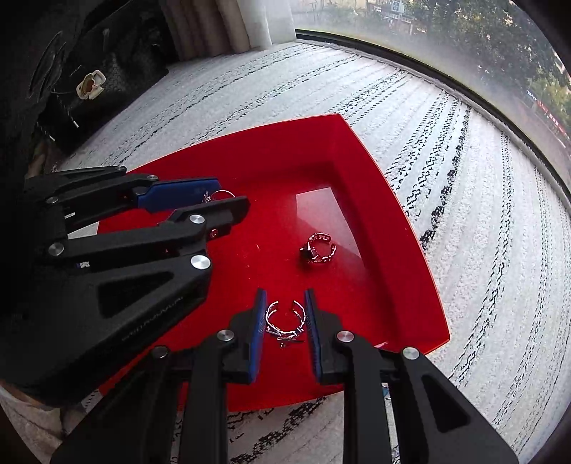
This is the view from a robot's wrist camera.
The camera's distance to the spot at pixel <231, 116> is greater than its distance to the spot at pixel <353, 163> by 96 mm.
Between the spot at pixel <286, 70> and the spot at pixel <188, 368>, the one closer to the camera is the spot at pixel <188, 368>.
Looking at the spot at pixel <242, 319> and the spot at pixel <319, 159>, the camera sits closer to the spot at pixel <242, 319>.
